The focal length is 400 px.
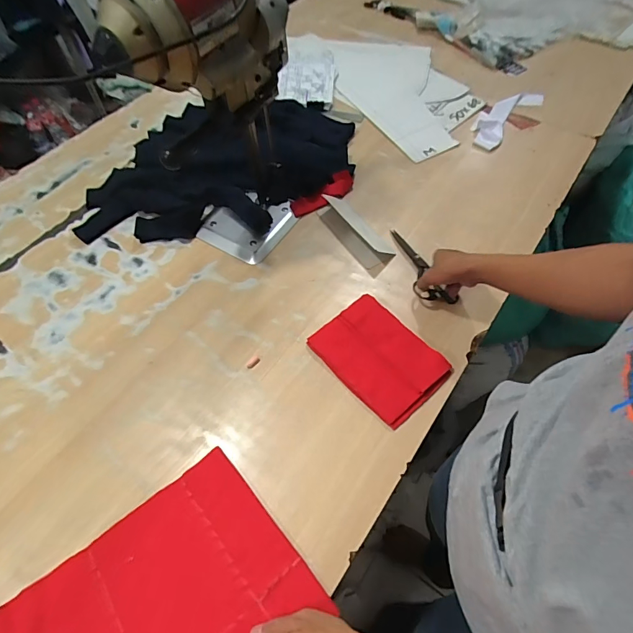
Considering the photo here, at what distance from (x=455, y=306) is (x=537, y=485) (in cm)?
46.3

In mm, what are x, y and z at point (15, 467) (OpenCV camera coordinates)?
(-488, 245, 640)

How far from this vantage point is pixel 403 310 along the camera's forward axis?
750mm

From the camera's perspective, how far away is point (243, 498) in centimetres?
60.1

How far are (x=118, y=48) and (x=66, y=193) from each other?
2.022ft

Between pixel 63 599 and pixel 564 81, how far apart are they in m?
1.607

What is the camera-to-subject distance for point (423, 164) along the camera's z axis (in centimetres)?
97.4

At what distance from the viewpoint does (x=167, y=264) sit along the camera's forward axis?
0.861 meters

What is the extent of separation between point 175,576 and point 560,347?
1461mm

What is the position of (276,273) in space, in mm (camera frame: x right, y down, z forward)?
(-83, -89, 825)

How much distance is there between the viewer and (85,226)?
95.1 centimetres

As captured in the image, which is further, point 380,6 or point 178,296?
point 380,6

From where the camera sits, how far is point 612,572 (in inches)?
10.14

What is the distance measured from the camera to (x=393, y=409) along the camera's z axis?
0.654 metres

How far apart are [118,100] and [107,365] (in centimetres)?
208.3

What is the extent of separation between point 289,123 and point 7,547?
3.447ft

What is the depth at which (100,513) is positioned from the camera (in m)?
0.597

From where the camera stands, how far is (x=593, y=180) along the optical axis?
1.268 meters

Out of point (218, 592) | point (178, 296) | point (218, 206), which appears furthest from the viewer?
point (218, 206)

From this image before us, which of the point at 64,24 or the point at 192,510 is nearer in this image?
the point at 192,510

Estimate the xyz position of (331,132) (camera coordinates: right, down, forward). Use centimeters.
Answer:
(3.9, -49.7, 106.9)

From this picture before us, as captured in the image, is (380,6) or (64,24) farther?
(64,24)

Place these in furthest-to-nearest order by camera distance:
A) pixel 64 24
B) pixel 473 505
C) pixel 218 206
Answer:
1. pixel 64 24
2. pixel 218 206
3. pixel 473 505
